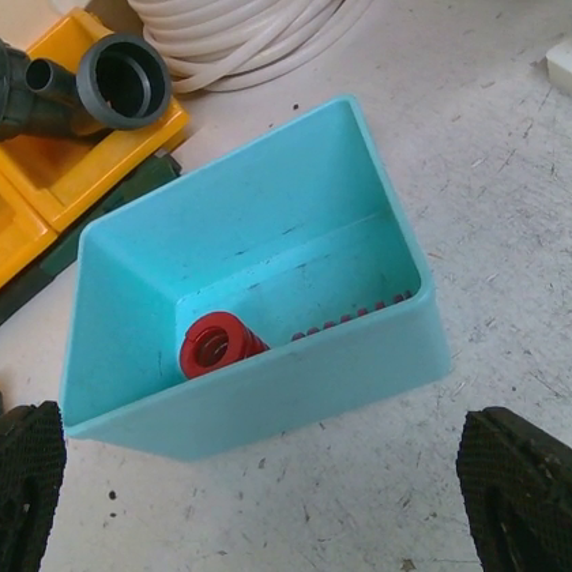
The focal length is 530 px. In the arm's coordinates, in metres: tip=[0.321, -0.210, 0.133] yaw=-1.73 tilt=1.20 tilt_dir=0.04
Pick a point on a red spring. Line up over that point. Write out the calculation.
Red spring: at (219, 341)
Going straight down, the gripper lands at: (437, 558)
Error right in the picture: about -0.058 m
Error up in the picture: about 0.074 m
Picture right, in the arm's axes = (cos(yaw), sin(yaw)) = (cos(-1.73), sin(-1.73)) = (-0.159, -0.987)
Picture up, in the arm's axes = (-sin(yaw), cos(yaw)) = (0.987, -0.159)
Move = error right * picture right + error up * picture up = -0.058 * (-0.159, -0.987) + 0.074 * (0.987, -0.159) = (0.082, 0.045) m
New position = tip + move = (0.321, -0.210) + (0.082, 0.045) = (0.403, -0.165) m
Distance to move = sqrt(0.082^2 + 0.045^2) = 0.094 m
Already lined up (within 0.02 m)? 0.094 >= 0.02, so no
